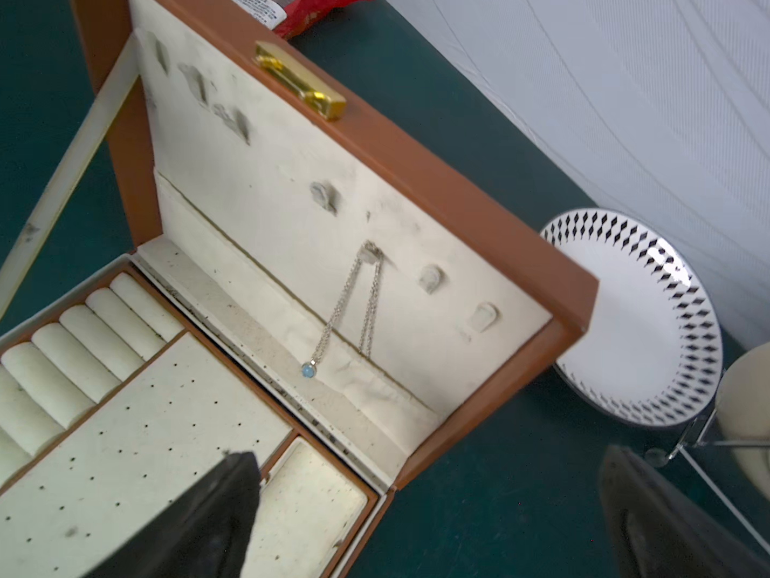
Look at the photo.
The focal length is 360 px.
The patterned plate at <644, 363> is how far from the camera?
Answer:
374 millimeters
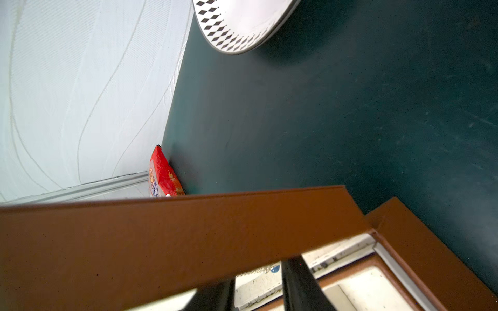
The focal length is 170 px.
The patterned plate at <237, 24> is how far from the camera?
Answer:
225 millimeters
